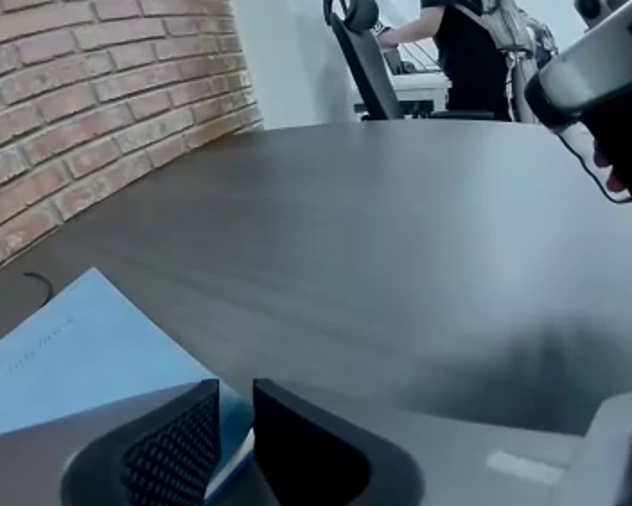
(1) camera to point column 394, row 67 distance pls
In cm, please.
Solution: Approximately 255.6 centimeters.
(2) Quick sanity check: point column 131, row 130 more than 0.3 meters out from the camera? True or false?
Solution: true
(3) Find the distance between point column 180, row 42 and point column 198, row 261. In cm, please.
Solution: It comes to 65.6 centimeters.
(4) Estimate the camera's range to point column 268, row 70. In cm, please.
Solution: That's 76.7 centimeters.
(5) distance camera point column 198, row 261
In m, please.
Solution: About 0.221 meters from the camera.
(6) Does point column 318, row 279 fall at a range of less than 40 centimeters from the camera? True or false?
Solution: true
